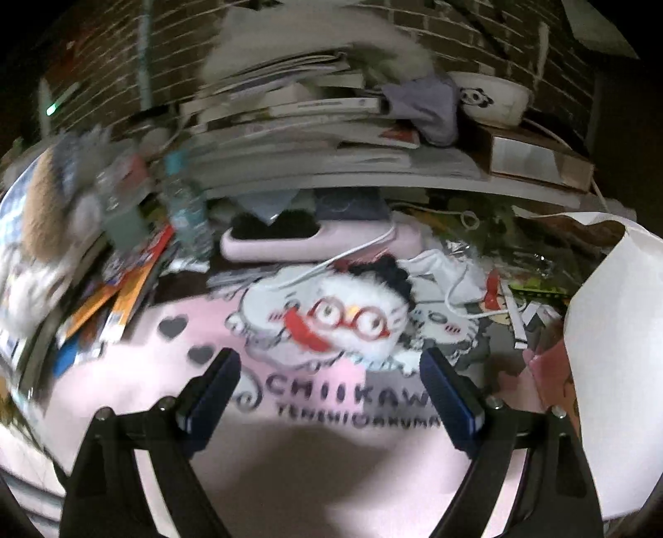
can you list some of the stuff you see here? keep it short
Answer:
stacked papers, bowl, plastic bottle, plush toy with red glasses, white cable, desk mat
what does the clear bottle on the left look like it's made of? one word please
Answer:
plastic
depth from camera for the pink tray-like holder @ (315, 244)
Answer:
Roughly 223 mm.
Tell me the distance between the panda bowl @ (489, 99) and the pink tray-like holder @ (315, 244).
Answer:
Roughly 256 mm.
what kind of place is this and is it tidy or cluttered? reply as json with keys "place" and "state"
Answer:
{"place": "desk with a shelf against a wall", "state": "cluttered"}
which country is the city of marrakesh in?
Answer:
morocco
